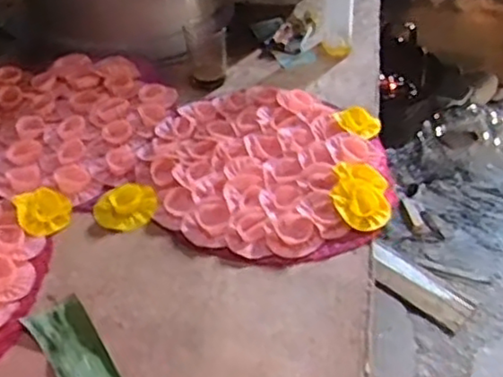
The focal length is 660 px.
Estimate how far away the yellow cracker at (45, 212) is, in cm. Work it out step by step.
Endpoints: (12, 204), (72, 204)
Real size: about 7.4 cm
Size in pixels = 72 - 12 = 60 px
Depth = focal length * real size / size in pixels = 660 * 7.4 / 60 = 81.4 cm
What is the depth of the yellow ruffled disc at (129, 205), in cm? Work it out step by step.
Endpoints: (93, 208), (158, 207)
Real size: about 8.2 cm
Size in pixels = sqrt((158 - 93)^2 + (208 - 207)^2) = 65 px
Depth = focal length * real size / size in pixels = 660 * 8.2 / 65 = 83.3 cm
